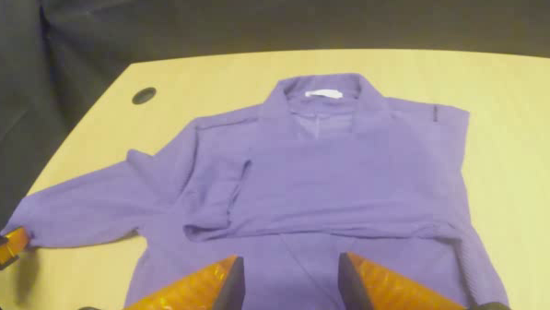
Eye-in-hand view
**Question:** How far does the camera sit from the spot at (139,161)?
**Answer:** 15.4 in

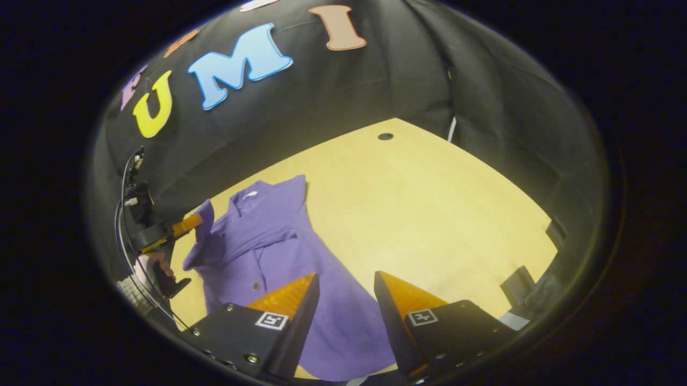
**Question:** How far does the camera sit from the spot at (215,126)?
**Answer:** 16.8 in

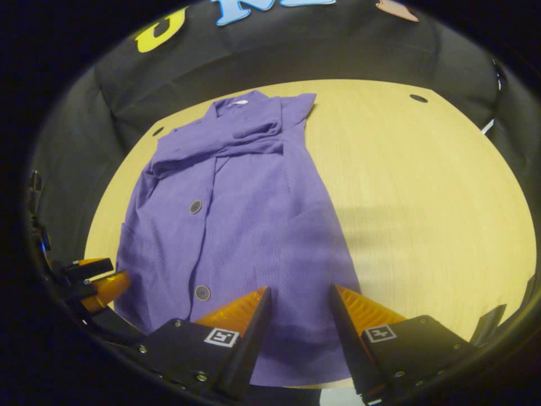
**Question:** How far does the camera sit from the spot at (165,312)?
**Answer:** 6.3 in

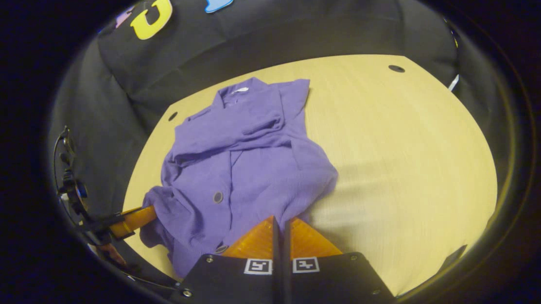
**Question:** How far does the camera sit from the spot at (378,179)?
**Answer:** 6.8 in

